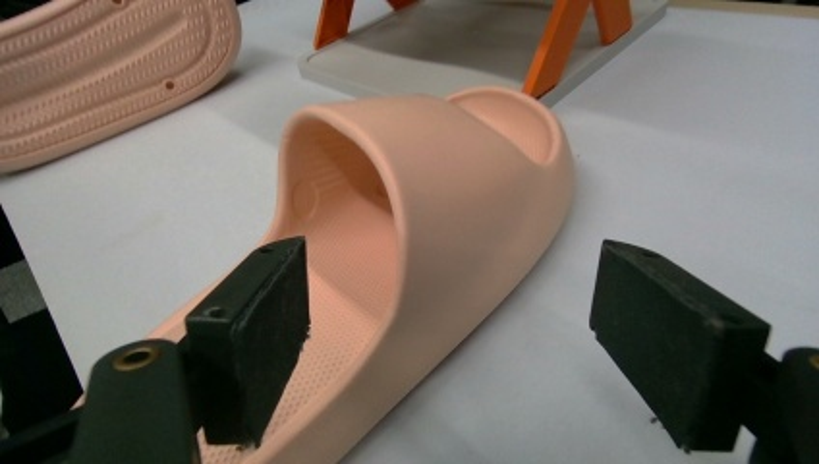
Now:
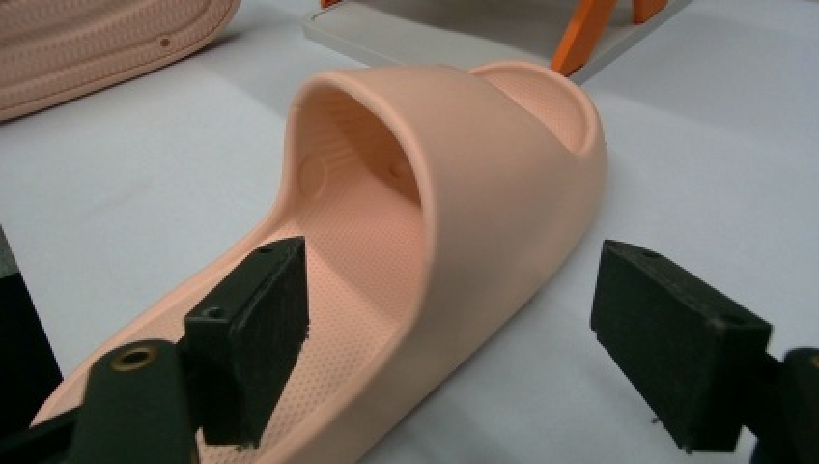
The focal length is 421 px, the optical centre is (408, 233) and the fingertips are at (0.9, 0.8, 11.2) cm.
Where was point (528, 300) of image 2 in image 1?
[504, 299]
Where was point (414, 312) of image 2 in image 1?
[393, 309]
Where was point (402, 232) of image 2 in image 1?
[389, 247]
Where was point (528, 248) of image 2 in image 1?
[498, 250]
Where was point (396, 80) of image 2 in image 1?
[373, 109]
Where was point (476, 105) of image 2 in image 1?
[443, 127]
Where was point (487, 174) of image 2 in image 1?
[454, 187]
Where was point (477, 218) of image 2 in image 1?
[446, 225]
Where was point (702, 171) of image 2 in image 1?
[669, 175]
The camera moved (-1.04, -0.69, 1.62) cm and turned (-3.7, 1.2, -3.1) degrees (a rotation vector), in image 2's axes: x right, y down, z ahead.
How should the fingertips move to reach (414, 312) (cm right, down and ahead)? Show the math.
Same point in image 1: (393, 309)
Lens distortion: small
Without the rotation = (393, 309) rotated by (3.7, -1.2, 3.1) degrees = (381, 280)
Shift in x = 381 - 414 = -33 px
Pixels from centre = 381 - 408 = -27 px
Depth = (focal length × move right - pixels from centre × move ahead) / shift = (421 × (-1.04) - (-27) × 1.62) / (-33) = (-437.84 - (-43.74)) / (-33) = -394.1 / (-33) = 11.9 cm
Right of the camera = (x - centre x) × depth / focal length = (414 - 408) × 11.9 / 421 = 0.2 cm
Down from the camera = (y - centre y) × depth / focal length = (312 - 233) × 11.9 / 421 = 2.2 cm
From the fingertips = (right, down, depth) - fingertips = (0.2, 2.2, 11.9) - (0.9, 0.8, 11.2) = (-0.7, 1.4, 0.7) cm
Is that point where the fingertips would close? maybe
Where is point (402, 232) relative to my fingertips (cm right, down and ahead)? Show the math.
Same point in image 1: (389, 247)
Lens distortion: small
Without the rotation = (389, 247) rotated by (3.7, -1.2, 3.1) degrees = (380, 219)
Shift in x = 380 - 402 = -22 px
Pixels from centre = 380 - 408 = -28 px
Depth = (focal length × move right - pixels from centre × move ahead) / shift = (421 × (-1.04) - (-28) × 1.62) / (-22) = (-437.84 - (-45.36)) / (-22) = -392.48 / (-22) = 17.8 cm
Right of the camera = (x - centre x) × depth / focal length = (402 - 408) × 17.8 / 421 = -0.3 cm
Down from the camera = (y - centre y) × depth / focal length = (232 - 233) × 17.8 / 421 = 0.0 cm
From the fingertips = (right, down, depth) - fingertips = (-0.3, 0.0, 17.8) - (0.9, 0.8, 11.2) = (-1.2, -0.8, 6.6) cm
Is that point where the fingertips would close? no
